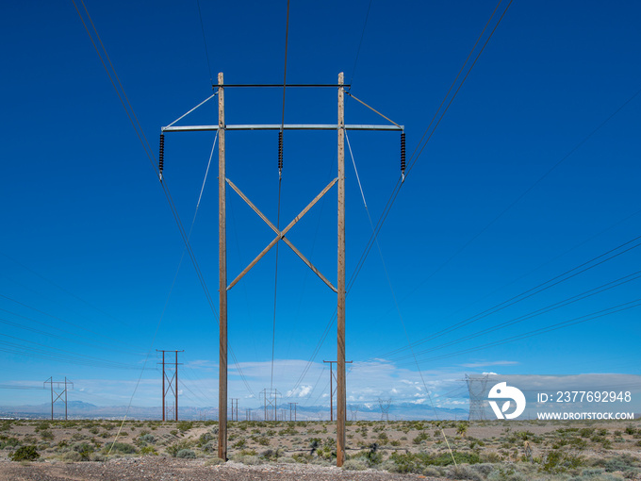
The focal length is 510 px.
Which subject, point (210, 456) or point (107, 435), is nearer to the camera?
point (210, 456)

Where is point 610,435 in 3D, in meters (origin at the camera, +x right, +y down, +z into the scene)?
(27.27, 18.29, 48.43)

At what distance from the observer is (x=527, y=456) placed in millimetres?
28745

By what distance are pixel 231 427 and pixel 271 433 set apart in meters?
11.6

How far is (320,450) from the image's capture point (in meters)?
29.2

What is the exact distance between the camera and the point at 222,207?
64.2 feet

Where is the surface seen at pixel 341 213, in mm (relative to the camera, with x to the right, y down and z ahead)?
(793, -1013, 19235)

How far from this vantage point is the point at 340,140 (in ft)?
64.5

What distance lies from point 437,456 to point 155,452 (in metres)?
15.0

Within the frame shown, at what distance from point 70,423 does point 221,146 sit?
71.5 metres

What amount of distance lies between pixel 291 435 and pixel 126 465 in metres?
36.2

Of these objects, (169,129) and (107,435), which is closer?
(169,129)

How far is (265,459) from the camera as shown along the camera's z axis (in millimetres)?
21793

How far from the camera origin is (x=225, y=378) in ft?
63.0

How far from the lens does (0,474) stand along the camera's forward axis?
13552 mm

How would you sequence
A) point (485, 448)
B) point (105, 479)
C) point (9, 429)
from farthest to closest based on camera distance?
point (9, 429), point (485, 448), point (105, 479)

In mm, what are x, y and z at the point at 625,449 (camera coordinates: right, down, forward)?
(21635, 14795, 36525)

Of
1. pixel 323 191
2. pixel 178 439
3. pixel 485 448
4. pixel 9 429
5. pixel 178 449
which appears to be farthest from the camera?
pixel 9 429

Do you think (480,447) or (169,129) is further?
(480,447)

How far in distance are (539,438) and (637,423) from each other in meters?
27.0

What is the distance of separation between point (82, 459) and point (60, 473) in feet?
21.5

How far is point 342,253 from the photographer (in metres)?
19.1

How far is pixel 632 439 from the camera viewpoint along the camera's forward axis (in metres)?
43.4
